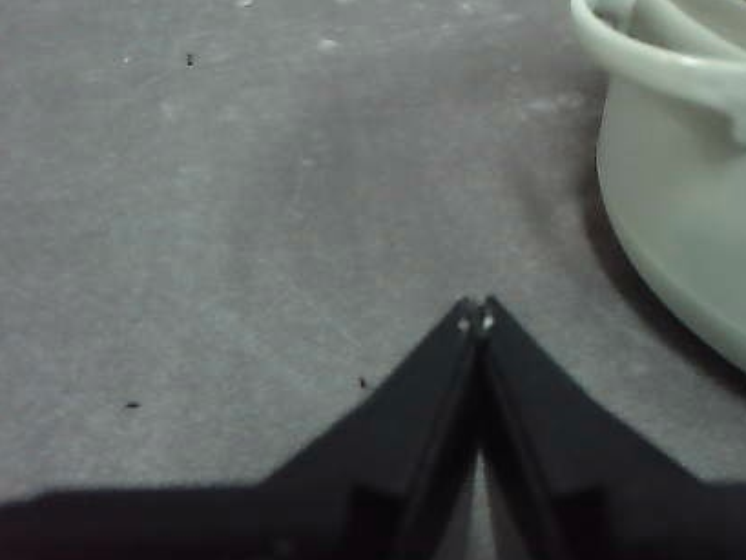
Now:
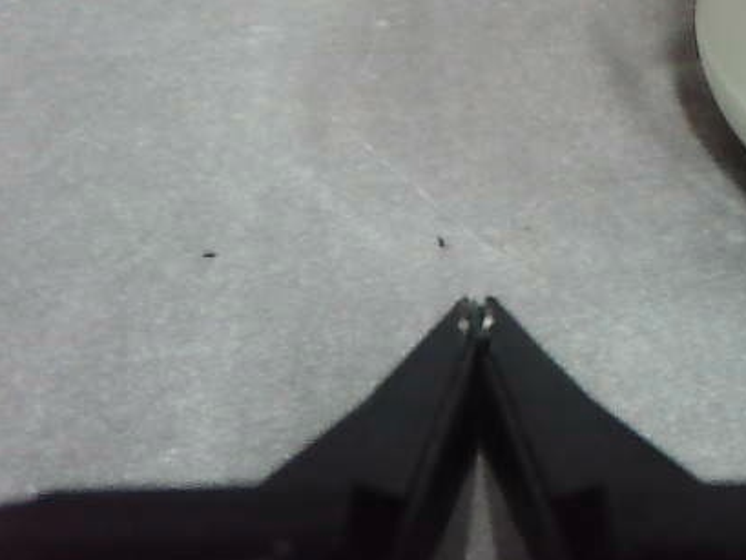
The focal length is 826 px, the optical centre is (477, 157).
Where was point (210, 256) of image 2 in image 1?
[134, 406]
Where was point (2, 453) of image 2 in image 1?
out of view
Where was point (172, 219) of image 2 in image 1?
[96, 369]
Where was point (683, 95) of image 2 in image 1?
[590, 228]
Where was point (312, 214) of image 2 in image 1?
[237, 359]
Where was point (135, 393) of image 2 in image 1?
hidden
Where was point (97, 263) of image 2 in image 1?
[20, 418]
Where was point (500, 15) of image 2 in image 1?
[420, 152]
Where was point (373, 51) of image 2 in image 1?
[298, 191]
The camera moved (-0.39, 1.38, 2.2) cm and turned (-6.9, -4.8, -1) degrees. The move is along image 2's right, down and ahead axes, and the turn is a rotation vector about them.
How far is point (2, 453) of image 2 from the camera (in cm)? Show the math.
Same point in image 1: out of view, so can't triangulate
Depth: about 20.9 cm
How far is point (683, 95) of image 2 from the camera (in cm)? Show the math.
Same point in image 1: (590, 228)
Lens distortion: small
With the camera's turn undone = (590, 228) rotated by (6.9, 4.8, 1) degrees = (661, 131)
Shift in y = 131 - 95 = 36 px
Pixels from centre = 131 - 157 = -26 px
Depth = (focal length * move down - pixels from centre * move ahead) / shift = (826 * 1.38 - (-26) * 2.2) / 36 = (1139.88 - (-57.2)) / 36 = 1197.08 / 36 = 33.3 cm
